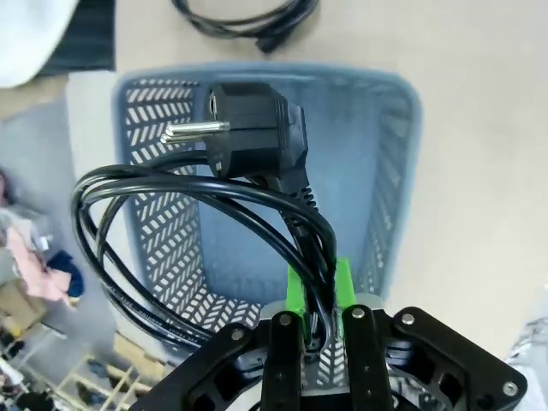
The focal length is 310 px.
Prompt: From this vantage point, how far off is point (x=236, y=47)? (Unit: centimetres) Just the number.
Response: 29.2

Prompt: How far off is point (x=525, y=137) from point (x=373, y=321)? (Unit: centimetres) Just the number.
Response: 30.7

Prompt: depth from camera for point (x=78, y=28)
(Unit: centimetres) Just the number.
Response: 34.1

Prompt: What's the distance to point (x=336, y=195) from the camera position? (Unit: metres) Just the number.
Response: 0.329

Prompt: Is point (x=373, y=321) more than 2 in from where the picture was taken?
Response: Yes

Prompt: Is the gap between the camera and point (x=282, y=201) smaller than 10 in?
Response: Yes

